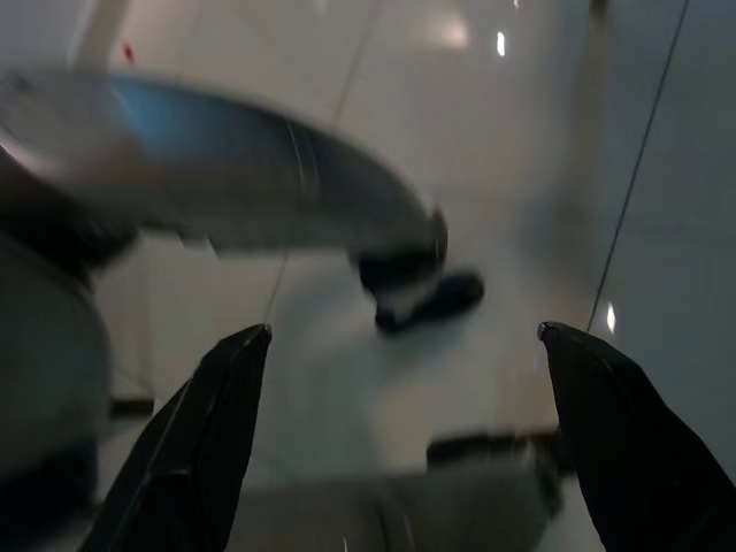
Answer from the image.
From the look of it, point (x=320, y=94) is 87.0 centimetres from the camera.
The distance from the camera to point (x=495, y=280) comes out to 70.4 centimetres.
The depth of point (x=222, y=529) is 8.0 centimetres.
From the lens, point (x=587, y=472) is about 8.9 centimetres away.
As the crow flies, point (x=495, y=280) to point (x=320, y=94) is 47.3 centimetres.
The camera is separated from point (x=406, y=37) by 85.9 centimetres.
Point (x=44, y=33) appears at a camera distance of 94.7 centimetres.
From the look of it, point (x=478, y=309) is 70.7 centimetres from the camera.
